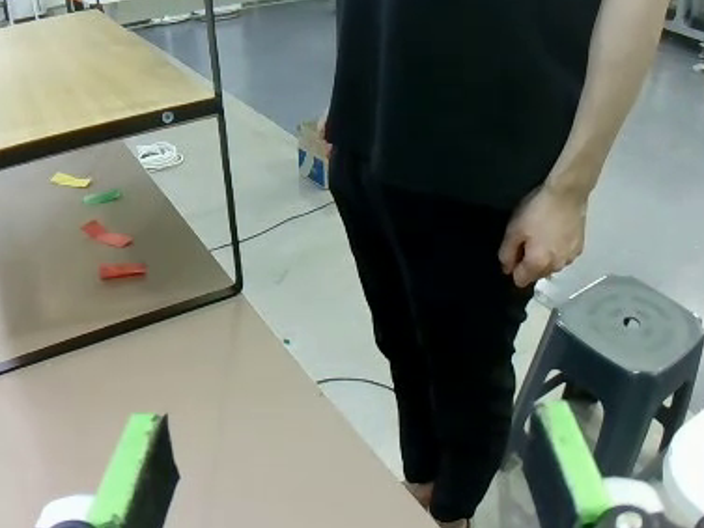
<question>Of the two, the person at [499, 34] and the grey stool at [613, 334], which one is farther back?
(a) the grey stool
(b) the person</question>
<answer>(a) the grey stool</answer>
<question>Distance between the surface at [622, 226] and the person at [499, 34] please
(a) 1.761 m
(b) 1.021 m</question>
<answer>(a) 1.761 m</answer>
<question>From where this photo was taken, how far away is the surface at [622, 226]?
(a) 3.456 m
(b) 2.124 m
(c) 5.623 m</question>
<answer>(b) 2.124 m</answer>
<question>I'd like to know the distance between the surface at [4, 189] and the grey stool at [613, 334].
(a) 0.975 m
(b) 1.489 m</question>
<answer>(a) 0.975 m</answer>
